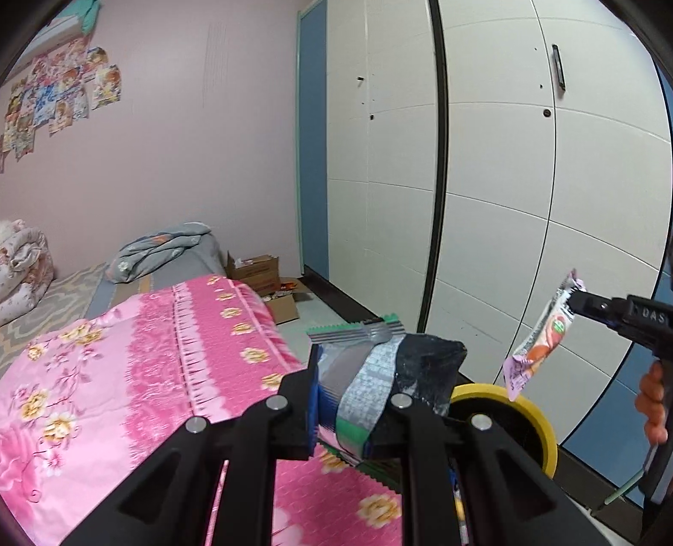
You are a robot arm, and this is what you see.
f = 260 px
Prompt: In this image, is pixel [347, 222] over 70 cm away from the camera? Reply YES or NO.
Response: YES

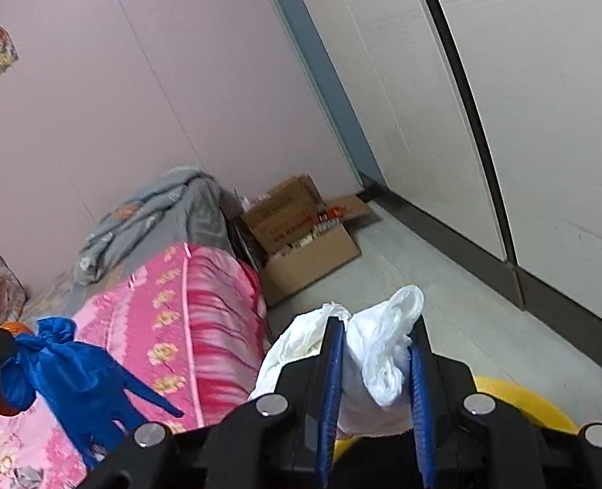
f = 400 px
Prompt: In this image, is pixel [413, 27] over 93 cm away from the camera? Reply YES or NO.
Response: NO

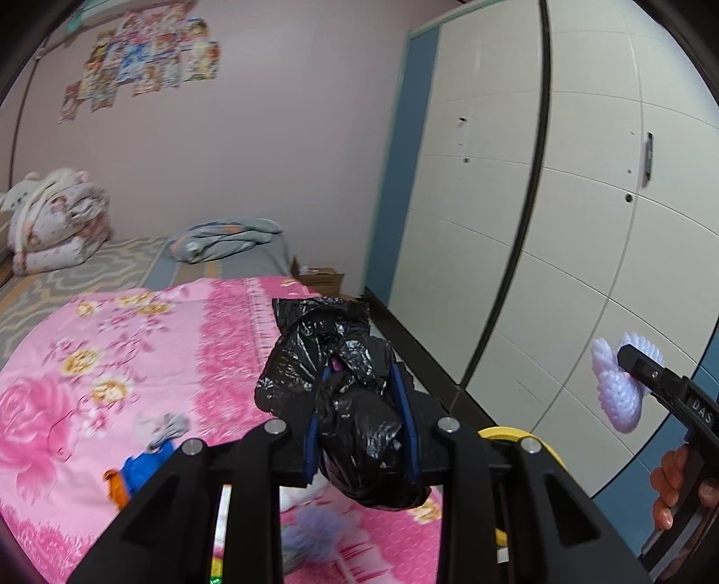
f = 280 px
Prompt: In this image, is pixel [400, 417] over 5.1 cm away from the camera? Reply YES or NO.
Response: YES

